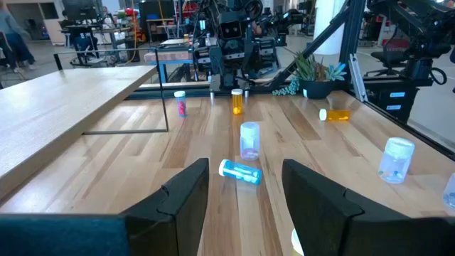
**Robot, how far forward along the tool axis is the light blue bottle at (232, 170) from your fingertips (millimetres)? A rough figure will do. Return JSON.**
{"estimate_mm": 217}

**left/right distance from the fingertips to the light blue bottle at (232, 170)
In millimetres, please. A rough figure will do. Return JSON. Positive means left.**
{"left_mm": 5}

**The light blue bottle at (232, 170): how far above or below the gripper axis, as the wrist camera sees it (millimetres)? A rough figure will do. Return JSON. Count up as positive.**
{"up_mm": -125}

